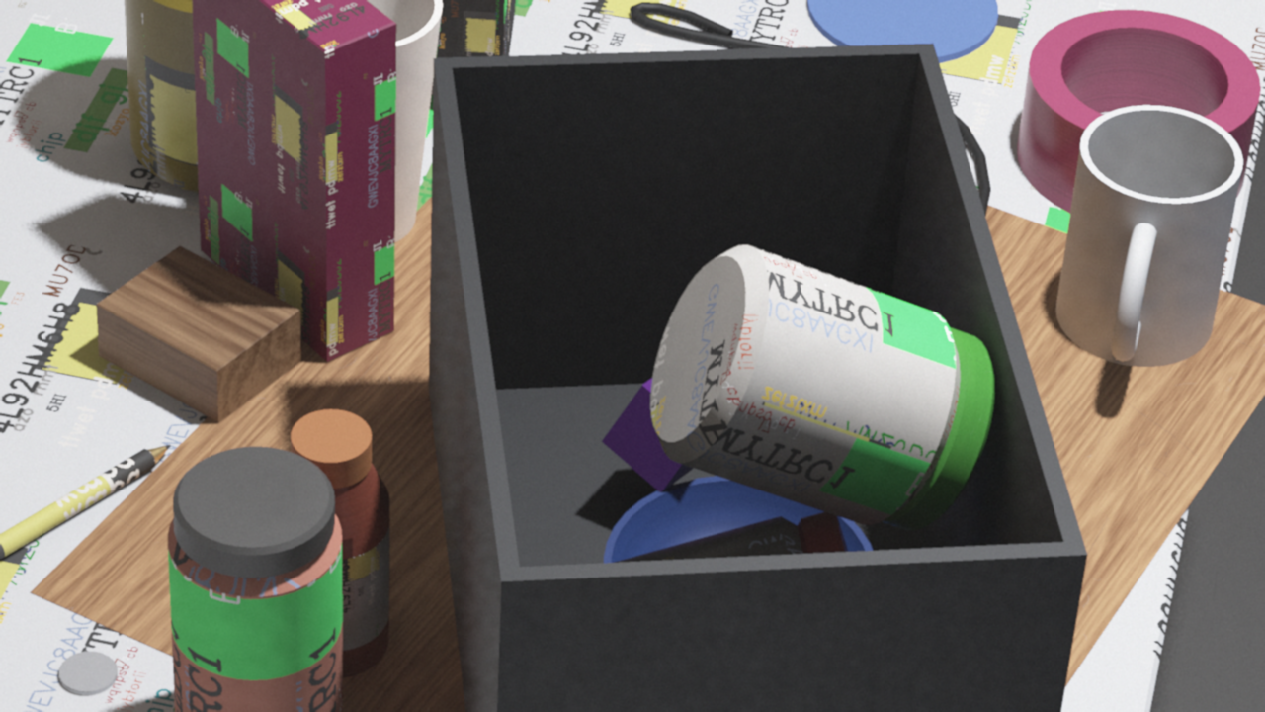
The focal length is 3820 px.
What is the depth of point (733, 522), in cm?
153.5
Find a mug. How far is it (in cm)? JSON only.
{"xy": [1147, 234], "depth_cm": 158.8}
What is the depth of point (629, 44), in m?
1.81
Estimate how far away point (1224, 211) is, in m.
1.61
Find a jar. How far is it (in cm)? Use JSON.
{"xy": [820, 392], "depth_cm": 135.4}
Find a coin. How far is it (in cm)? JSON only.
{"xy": [88, 672], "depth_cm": 147.2}
